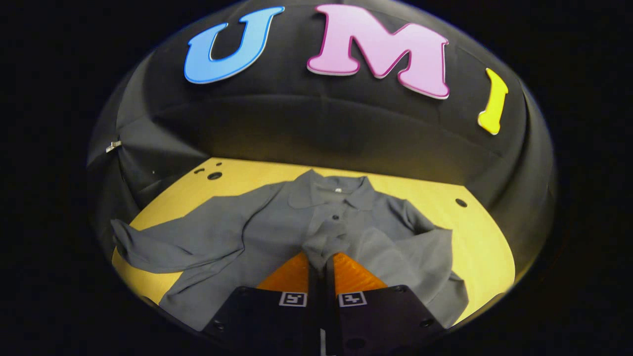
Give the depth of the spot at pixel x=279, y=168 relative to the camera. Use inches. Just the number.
20.4
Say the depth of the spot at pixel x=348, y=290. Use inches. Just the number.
2.9
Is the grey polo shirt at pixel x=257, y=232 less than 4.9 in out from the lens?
no
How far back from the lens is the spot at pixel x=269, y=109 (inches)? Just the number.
14.4
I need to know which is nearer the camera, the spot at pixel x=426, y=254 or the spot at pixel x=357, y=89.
spot at pixel x=426, y=254
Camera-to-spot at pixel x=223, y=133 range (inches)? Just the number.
17.0
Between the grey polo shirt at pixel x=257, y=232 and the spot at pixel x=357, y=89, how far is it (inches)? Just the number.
16.4
